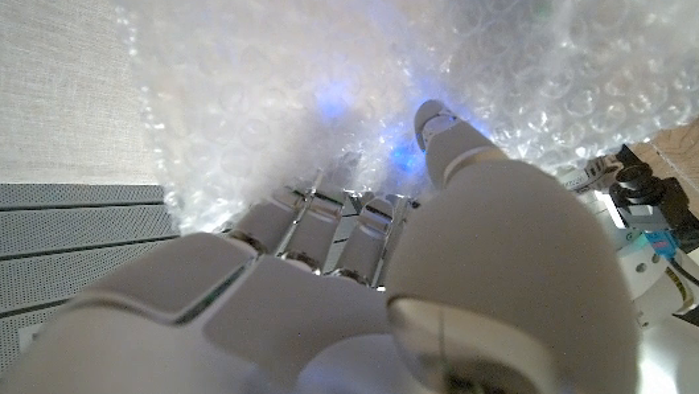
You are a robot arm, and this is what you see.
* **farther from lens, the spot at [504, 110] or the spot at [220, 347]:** spot at [504, 110]
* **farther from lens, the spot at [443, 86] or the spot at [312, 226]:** spot at [443, 86]
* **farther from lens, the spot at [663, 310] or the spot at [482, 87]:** spot at [663, 310]
